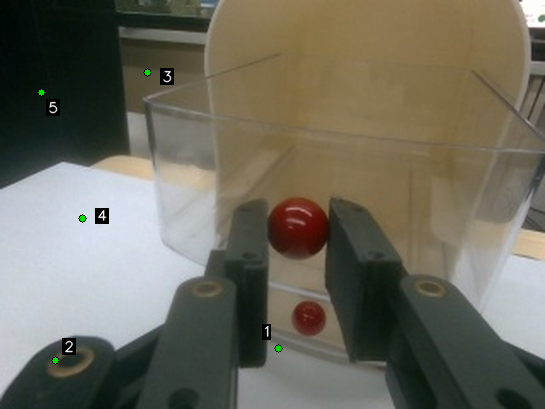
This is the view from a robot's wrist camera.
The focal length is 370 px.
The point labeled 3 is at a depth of 1876 mm.
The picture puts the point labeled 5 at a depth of 1006 mm.
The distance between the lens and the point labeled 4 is 359 mm.
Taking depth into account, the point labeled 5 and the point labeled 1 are 1079 mm apart.
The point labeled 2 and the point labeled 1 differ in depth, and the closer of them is the point labeled 2.
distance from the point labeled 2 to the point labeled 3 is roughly 2044 mm
